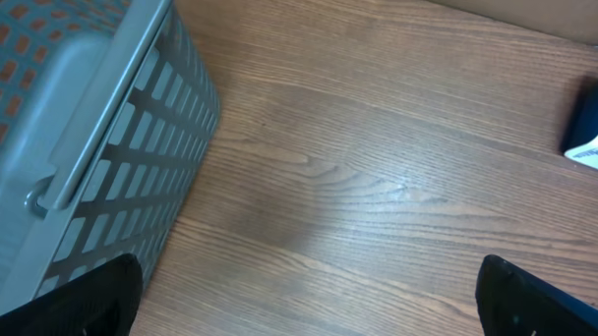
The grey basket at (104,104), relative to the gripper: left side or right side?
left
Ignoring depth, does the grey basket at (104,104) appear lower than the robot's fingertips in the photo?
no
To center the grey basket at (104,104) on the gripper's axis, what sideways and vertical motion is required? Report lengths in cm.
left by 9.5 and up by 2.9
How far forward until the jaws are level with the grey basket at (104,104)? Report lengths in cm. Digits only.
7.6
